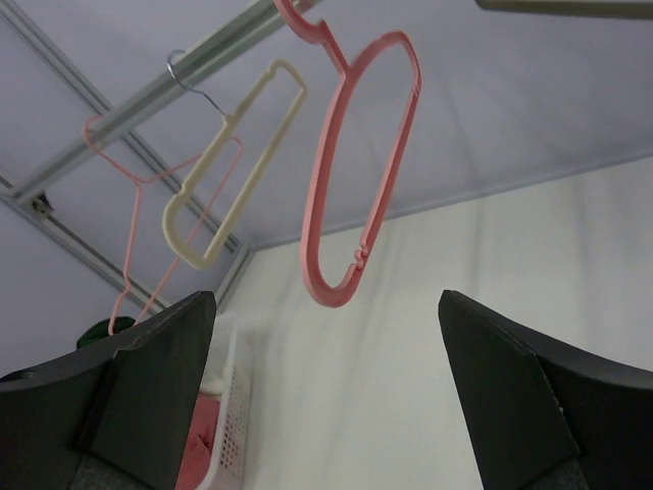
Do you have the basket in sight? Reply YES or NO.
YES
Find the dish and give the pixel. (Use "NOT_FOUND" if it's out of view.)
NOT_FOUND
